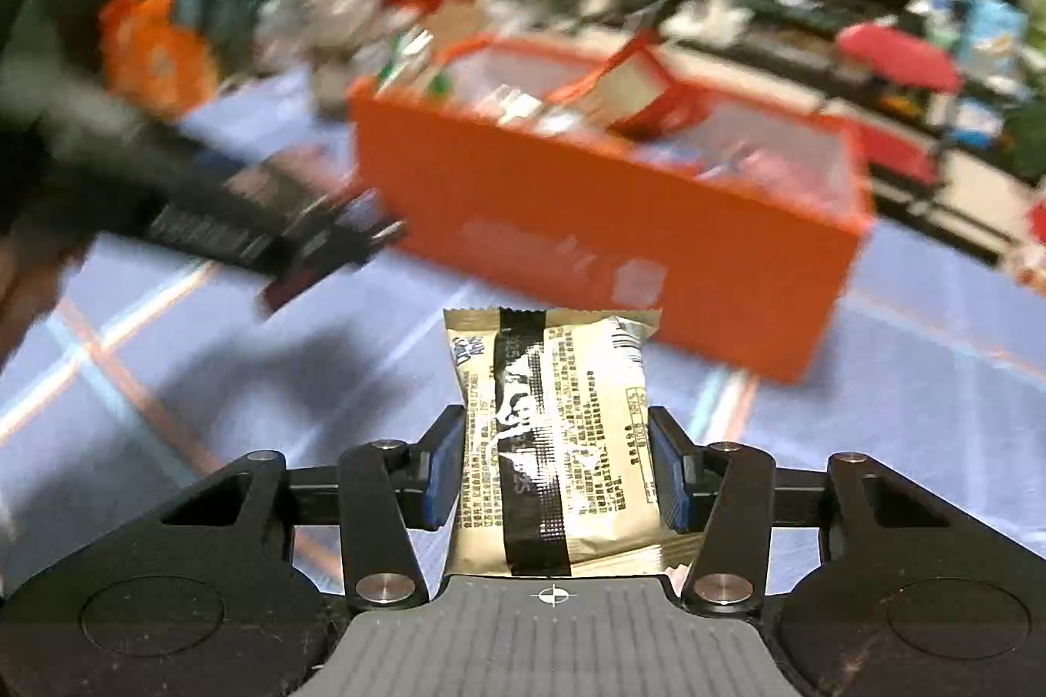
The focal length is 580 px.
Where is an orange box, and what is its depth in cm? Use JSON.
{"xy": [568, 223], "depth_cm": 29.2}
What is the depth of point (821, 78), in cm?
131.8
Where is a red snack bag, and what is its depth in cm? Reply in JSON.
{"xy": [635, 98], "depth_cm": 36.8}
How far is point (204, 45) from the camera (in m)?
1.283
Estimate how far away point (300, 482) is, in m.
0.083
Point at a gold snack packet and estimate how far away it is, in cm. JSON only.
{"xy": [559, 479], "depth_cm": 11.8}
